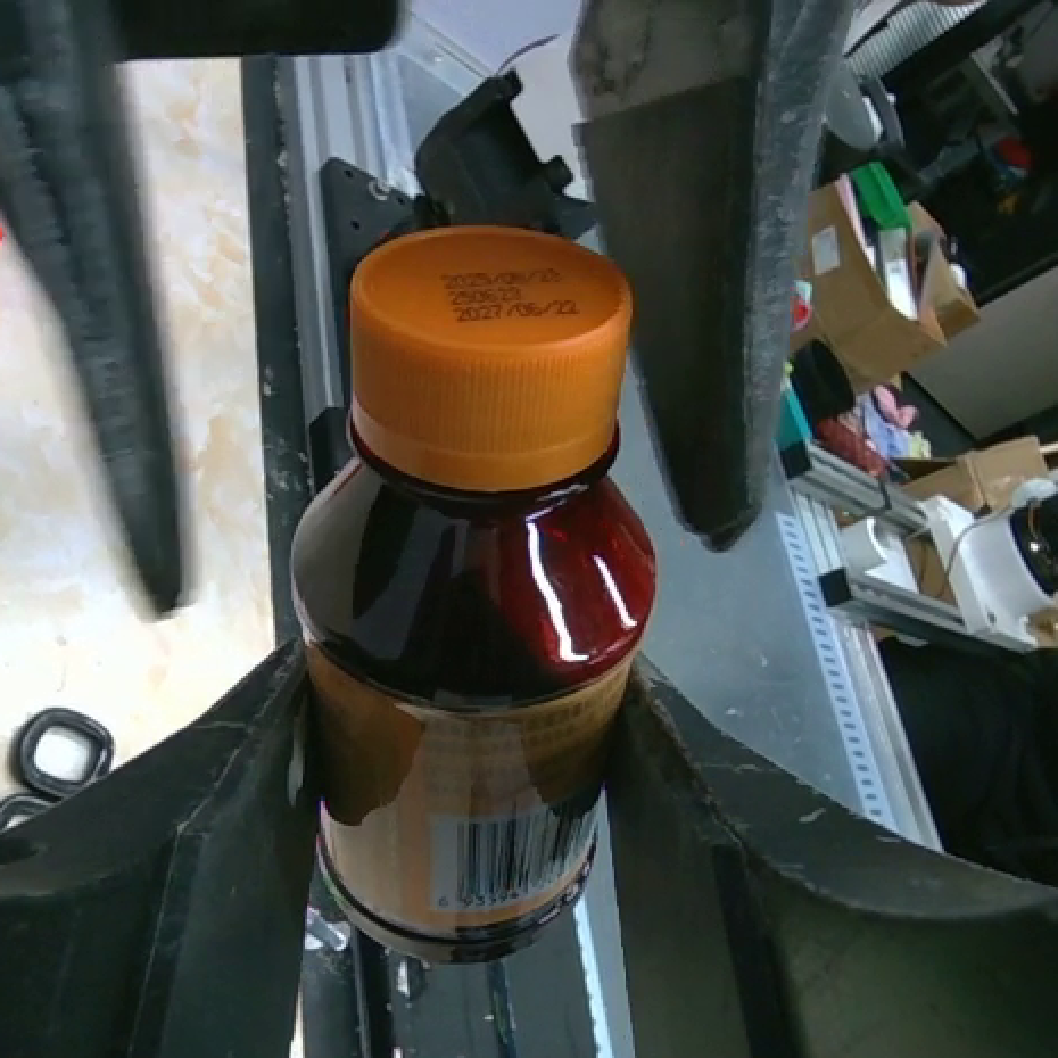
Width across the brown bottle, please. -> 4 centimeters
Estimate the distance from the camera to the brown bottle. -> 10 centimeters
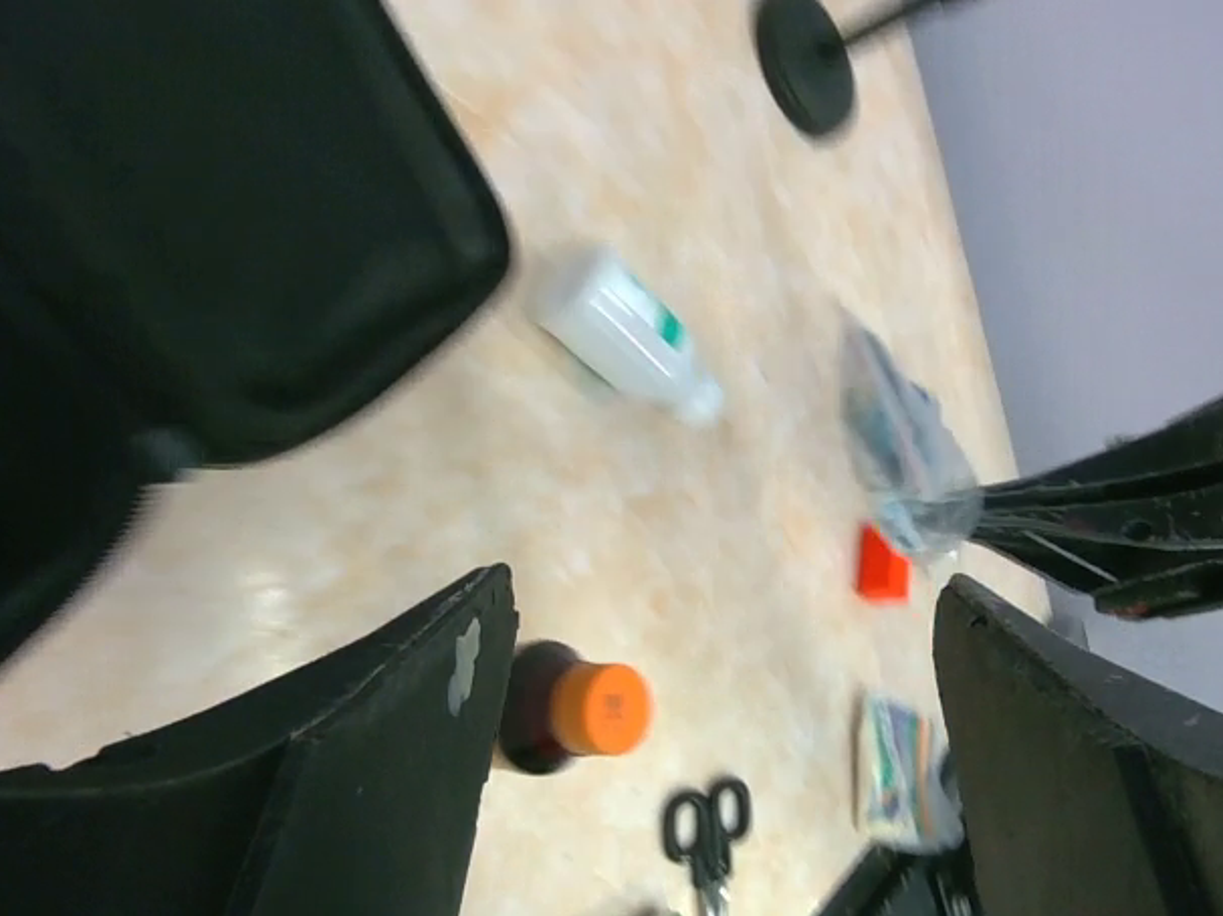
Width across the white bottle at column 604, row 313, please. -> 4 centimeters
Estimate the distance from the camera to the orange-capped bottle at column 574, row 715. -> 27 centimeters
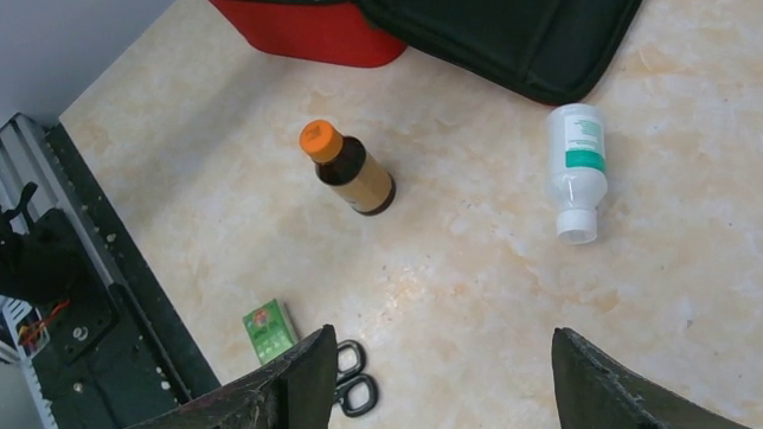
Estimate the distance from the camera to the white bottle. -> 36 centimeters
